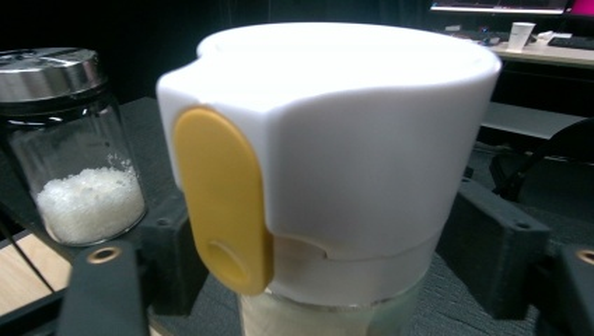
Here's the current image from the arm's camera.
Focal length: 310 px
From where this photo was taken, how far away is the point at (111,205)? 38.4 cm
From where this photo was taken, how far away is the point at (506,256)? 6.8 cm
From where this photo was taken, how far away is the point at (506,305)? 7.2 cm
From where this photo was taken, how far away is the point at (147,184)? 52.9 cm
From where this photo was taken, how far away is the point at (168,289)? 7.3 cm
